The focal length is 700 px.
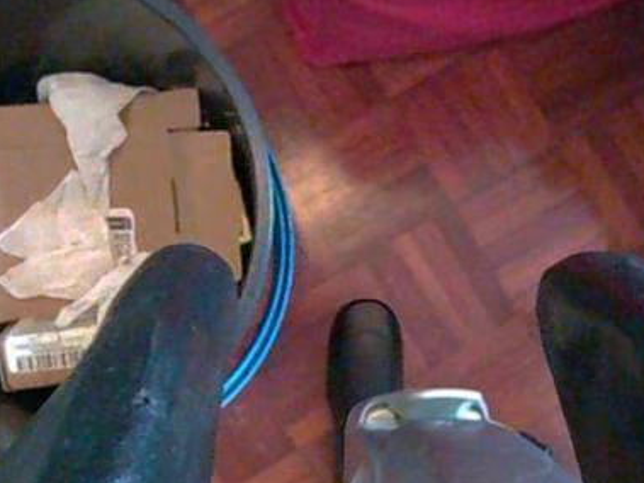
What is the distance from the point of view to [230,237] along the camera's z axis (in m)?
0.458

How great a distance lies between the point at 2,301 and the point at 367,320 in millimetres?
305

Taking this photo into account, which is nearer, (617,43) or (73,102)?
(73,102)

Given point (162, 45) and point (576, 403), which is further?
point (162, 45)

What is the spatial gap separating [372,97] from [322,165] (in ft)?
0.278

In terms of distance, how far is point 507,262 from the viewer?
66.0 cm

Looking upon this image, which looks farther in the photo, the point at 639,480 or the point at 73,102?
the point at 73,102

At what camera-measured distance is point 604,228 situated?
0.663 metres

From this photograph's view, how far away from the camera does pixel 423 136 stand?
0.669 meters

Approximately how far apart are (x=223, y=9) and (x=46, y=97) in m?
0.229

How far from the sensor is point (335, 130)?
2.195ft

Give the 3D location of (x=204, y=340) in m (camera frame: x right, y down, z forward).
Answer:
(-0.014, 0.012, 0.081)

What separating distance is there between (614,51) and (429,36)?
205 millimetres

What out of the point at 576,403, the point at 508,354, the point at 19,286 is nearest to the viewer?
the point at 576,403

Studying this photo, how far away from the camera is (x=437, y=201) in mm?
664

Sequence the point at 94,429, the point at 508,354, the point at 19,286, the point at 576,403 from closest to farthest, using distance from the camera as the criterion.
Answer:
the point at 94,429
the point at 576,403
the point at 19,286
the point at 508,354

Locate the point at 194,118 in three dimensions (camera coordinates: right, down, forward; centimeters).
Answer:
(-8.8, -8.4, 46.4)

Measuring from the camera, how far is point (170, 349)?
2.85 inches

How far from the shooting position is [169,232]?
0.501m

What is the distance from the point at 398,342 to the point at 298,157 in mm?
202

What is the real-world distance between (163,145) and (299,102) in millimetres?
215

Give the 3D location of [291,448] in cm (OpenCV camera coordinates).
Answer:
(-3.1, 19.5, 64.4)

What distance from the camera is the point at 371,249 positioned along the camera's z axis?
2.165 feet
